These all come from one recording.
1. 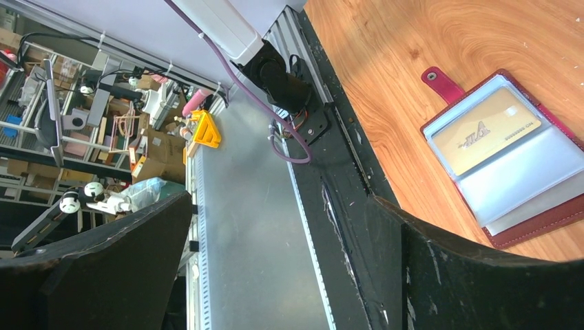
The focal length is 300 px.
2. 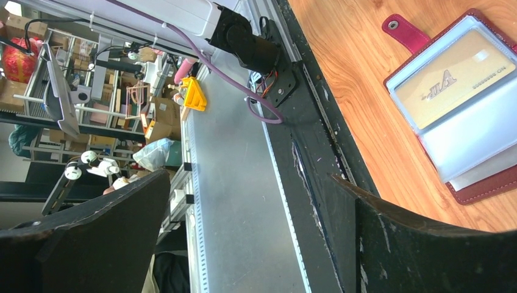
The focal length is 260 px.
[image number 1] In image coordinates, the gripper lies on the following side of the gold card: left.
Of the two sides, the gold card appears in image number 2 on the right.
